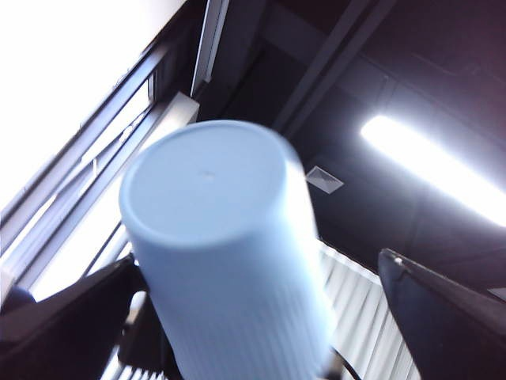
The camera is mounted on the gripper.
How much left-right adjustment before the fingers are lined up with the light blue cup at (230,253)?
Left 0.8 cm.
